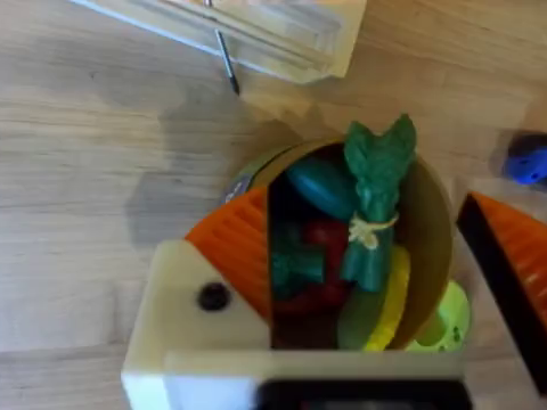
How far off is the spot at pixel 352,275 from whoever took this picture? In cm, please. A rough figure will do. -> Roughly 24 centimeters.
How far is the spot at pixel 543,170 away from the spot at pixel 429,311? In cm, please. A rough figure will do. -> Roughly 21 centimeters.
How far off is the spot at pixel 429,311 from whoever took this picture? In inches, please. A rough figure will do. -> Roughly 10 inches.
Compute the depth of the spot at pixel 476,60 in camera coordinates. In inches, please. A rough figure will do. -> Roughly 15 inches.
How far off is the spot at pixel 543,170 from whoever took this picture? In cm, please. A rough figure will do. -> Roughly 38 centimeters.
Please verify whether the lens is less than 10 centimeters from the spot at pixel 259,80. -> No.
